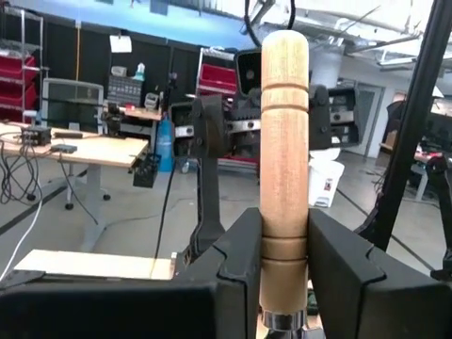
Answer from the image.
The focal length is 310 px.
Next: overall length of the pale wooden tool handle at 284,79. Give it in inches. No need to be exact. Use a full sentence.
The longest measurement of the pale wooden tool handle at 284,79 is around 4 inches.
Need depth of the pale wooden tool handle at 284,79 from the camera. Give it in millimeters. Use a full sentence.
From where the picture was taken, the pale wooden tool handle at 284,79 is about 97 millimeters away.
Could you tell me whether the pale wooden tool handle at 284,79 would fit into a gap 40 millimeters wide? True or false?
true
